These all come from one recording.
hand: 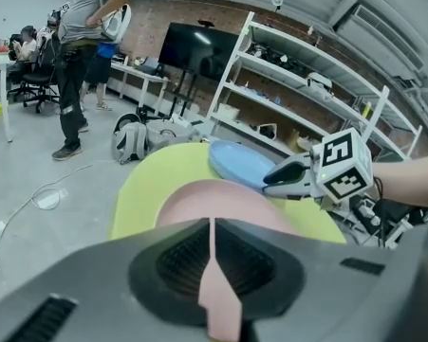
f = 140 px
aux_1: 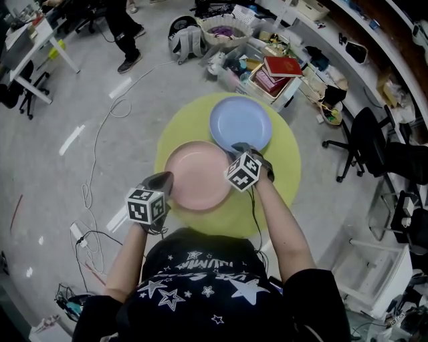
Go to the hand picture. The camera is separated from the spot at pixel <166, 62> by 179.5 cm.
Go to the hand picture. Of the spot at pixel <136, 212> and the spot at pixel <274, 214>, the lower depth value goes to the spot at pixel <136, 212>.
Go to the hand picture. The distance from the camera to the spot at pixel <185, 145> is 41.7 cm.
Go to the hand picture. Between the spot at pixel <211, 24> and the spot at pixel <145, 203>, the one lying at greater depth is the spot at pixel <211, 24>.
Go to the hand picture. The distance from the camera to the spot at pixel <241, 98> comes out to 212.2 cm.
